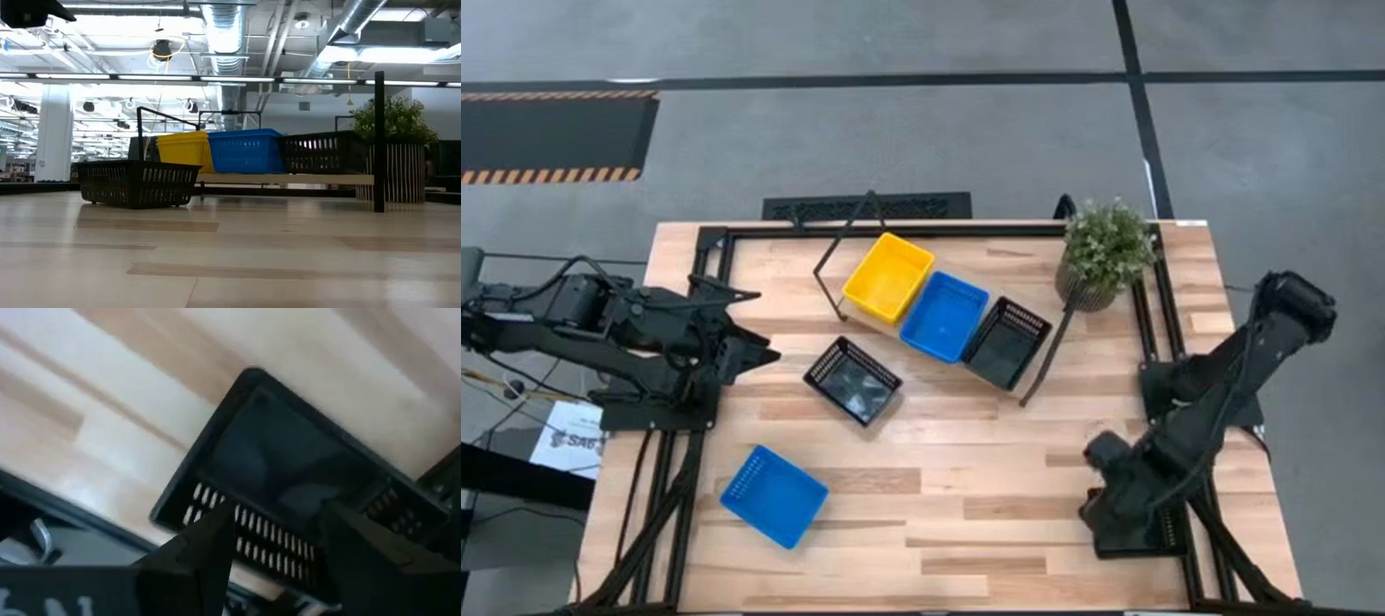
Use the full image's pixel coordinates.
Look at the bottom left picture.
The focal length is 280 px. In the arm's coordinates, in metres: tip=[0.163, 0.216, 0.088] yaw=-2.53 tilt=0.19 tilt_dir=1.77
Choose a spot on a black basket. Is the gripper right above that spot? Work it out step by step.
Black basket: at (296, 505)
Spot straight below the gripper: (277, 418)
Gap right in the picture ~ 0.018 m
Gap up in the picture ~ -0.064 m
Picture right, in the arm's axes = (cos(yaw), sin(yaw)) = (cos(-2.53), sin(-2.53)) = (-0.819, -0.574)
Picture up, in the arm's axes = (-sin(yaw), cos(yaw)) = (0.574, -0.819)
Move = gap right * picture right + gap up * picture up = 0.018 * (-0.819, -0.574) + (-0.064) * (0.574, -0.819) = (-0.051, 0.042) m
Target = tip + move = (0.163, 0.216) + (-0.051, 0.042) = (0.112, 0.258) m
Length of the move = sqrt((-0.051)**2 + 0.042**2) = 0.066 m
Lined up (within 0.02 m)? 0.066 >= 0.02, so no
